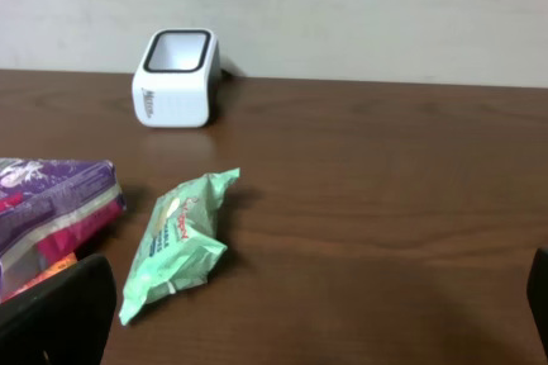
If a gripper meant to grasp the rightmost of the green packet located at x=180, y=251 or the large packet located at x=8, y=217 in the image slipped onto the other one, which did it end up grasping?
The large packet

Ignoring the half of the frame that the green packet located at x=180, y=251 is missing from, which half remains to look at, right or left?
Left

